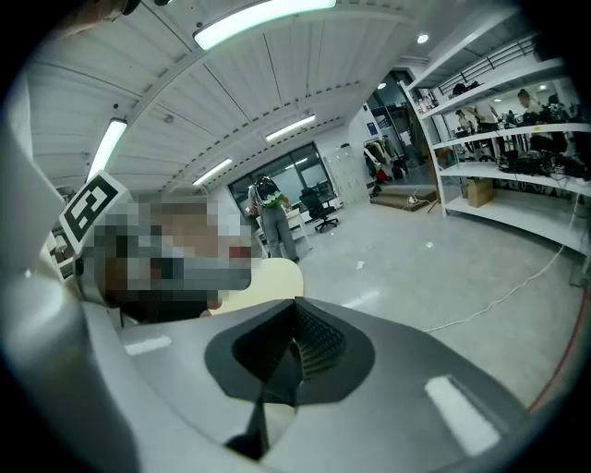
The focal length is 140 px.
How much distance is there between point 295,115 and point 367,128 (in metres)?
2.774

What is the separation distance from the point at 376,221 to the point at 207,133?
3580mm

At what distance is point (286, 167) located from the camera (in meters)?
4.642

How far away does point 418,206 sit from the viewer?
2.028 m

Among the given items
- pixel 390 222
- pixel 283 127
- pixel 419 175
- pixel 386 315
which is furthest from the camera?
pixel 419 175

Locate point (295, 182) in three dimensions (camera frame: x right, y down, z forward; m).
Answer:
(-0.033, -1.736, 4.765)

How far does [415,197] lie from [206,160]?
14.209 ft

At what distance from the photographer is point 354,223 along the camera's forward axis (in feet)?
9.578

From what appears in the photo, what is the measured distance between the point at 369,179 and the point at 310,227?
104.35 inches

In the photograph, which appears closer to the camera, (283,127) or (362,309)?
(362,309)

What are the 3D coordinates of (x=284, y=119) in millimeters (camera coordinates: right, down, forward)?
(-284, -2652, 2783)

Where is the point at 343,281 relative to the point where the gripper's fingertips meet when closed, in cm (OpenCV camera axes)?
(53.0, 49.9, 135.8)

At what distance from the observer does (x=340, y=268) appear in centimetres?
171.4

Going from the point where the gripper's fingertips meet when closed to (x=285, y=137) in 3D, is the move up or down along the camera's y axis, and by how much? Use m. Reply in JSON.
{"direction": "up", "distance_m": 2.948}

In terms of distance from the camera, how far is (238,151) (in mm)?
3350

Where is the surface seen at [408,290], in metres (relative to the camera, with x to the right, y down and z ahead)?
(0.935, 0.493, 0.938)

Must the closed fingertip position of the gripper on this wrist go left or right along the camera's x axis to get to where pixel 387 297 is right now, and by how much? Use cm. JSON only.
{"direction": "right", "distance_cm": 77.6}

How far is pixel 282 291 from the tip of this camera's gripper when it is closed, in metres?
0.466

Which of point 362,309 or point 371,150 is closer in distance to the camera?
point 362,309

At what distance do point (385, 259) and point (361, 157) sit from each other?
403.1 centimetres

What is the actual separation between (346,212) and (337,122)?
116.25 inches

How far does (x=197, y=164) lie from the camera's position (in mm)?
2563

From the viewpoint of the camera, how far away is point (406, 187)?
2.644 metres

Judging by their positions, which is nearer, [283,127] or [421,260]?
[421,260]

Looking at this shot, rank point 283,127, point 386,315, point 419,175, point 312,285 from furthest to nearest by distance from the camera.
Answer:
point 419,175, point 283,127, point 312,285, point 386,315

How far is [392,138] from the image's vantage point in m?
4.056

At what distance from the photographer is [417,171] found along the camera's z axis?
364.4 cm
